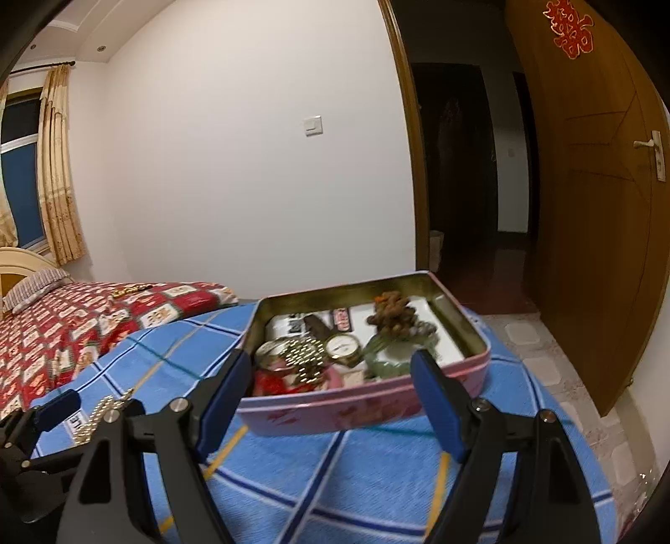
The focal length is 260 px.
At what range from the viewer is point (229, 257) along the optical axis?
1.516 metres

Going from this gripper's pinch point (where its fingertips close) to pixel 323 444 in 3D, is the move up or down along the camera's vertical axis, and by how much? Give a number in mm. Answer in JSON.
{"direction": "down", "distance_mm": 82}

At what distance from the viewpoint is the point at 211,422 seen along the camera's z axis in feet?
0.221

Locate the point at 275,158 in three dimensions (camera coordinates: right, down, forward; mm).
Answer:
(-265, -655, 1186)

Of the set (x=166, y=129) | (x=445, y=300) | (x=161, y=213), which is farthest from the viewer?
(x=161, y=213)

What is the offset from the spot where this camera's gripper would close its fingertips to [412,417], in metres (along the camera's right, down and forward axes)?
(0.064, 0.065, 0.043)

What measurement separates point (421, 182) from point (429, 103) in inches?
73.13

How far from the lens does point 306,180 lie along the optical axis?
1201mm

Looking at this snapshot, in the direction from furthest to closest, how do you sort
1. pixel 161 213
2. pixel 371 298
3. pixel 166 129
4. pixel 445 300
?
pixel 161 213 → pixel 166 129 → pixel 371 298 → pixel 445 300

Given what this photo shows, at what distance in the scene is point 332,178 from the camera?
3.836ft

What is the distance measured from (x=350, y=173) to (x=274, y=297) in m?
1.021

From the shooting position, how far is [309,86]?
3.200 ft

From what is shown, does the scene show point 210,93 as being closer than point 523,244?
Yes

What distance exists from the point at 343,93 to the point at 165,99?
1231mm

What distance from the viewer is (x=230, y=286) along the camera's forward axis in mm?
1610

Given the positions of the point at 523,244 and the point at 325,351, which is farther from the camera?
the point at 523,244

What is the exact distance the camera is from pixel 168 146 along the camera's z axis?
1.275 m

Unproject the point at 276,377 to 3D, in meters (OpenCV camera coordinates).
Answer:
(-0.047, 0.084, 0.225)

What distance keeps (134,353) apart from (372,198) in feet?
3.728

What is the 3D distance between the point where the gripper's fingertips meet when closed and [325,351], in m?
0.118

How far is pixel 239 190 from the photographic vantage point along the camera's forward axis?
130.5cm

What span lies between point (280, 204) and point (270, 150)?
0.294 meters

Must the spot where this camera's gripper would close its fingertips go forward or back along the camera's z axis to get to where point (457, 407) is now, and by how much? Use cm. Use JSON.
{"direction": "back", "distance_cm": 5.9}

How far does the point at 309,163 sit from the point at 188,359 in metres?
1.132

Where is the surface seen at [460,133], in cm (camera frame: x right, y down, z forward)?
(140.2, -161.6, 208.8)

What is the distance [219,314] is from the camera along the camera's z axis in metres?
0.356

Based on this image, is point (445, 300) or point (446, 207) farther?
point (446, 207)
